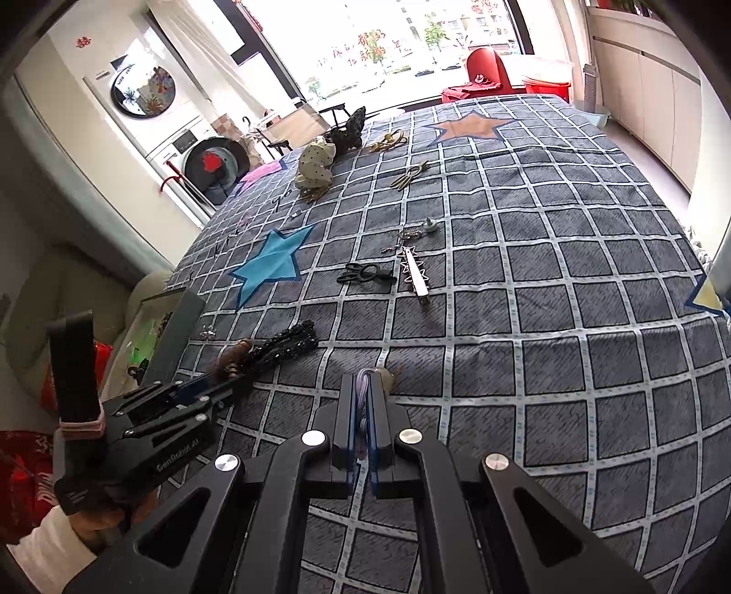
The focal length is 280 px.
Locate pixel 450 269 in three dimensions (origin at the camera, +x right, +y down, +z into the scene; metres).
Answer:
(0.068, -0.031, 0.196)

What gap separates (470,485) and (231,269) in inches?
14.43

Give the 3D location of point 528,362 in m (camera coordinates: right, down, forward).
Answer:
(0.097, 0.029, 0.137)

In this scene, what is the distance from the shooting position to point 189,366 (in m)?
0.274

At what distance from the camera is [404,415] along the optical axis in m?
0.091

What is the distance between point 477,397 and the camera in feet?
0.463

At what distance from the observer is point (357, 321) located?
0.681 feet

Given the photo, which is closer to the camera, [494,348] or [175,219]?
[494,348]

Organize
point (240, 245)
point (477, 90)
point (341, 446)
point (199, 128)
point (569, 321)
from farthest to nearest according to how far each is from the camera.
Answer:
point (199, 128), point (477, 90), point (240, 245), point (569, 321), point (341, 446)

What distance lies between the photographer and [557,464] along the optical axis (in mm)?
100

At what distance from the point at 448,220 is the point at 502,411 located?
0.165 metres

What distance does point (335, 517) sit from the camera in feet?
0.433

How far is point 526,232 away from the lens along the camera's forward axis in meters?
0.185

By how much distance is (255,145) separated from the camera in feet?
5.343

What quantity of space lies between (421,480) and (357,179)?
355 millimetres

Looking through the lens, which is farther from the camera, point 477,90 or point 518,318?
point 477,90

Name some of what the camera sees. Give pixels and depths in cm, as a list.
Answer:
- white stacked washing machine (200, 151): 139.4 cm

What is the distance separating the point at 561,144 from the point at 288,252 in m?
0.357
